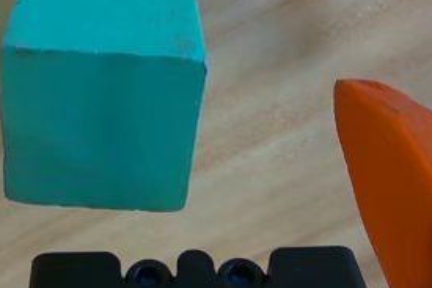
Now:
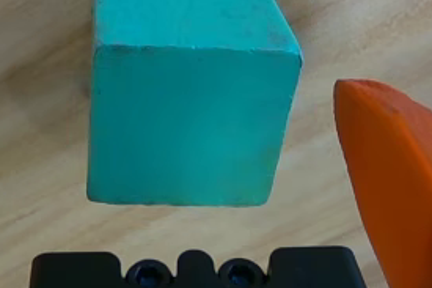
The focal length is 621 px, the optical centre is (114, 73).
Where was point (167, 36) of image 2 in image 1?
[72, 40]
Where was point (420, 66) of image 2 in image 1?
[362, 76]
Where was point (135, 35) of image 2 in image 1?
[42, 38]
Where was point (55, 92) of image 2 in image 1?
out of view
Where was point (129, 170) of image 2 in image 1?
[43, 171]
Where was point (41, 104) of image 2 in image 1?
out of view
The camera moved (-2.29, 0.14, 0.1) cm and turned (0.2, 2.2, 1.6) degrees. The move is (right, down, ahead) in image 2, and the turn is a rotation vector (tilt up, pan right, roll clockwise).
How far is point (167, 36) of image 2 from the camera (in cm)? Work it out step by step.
In image 1: (72, 40)
Lens distortion: small
Without the rotation = (72, 40) rotated by (-0.2, -2.2, -1.6) degrees = (47, 44)
Disparity in x = 47 - 167 = -120 px
Pixels from centre = 47 - 114 = -67 px
Depth = (focal length × move right - pixels from centre × move ahead) / disparity = (621 × (-2.29) - (-67) × 0.1) / (-120) = (-1422.09 - (-6.7)) / (-120) = -1415.39 / (-120) = 11.8 cm
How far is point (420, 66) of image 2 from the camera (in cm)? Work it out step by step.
In image 1: (362, 76)
Lens distortion: small
Without the rotation = (362, 76) rotated by (-0.2, -2.2, -1.6) degrees = (335, 72)
Disparity in x = 335 - 420 = -85 px
Pixels from centre = 335 - 114 = 221 px
Depth = (focal length × move right - pixels from centre × move ahead) / disparity = (621 × (-2.29) - 221 × 0.1) / (-85) = (-1422.09 - 22.1) / (-85) = -1444.19 / (-85) = 17.0 cm
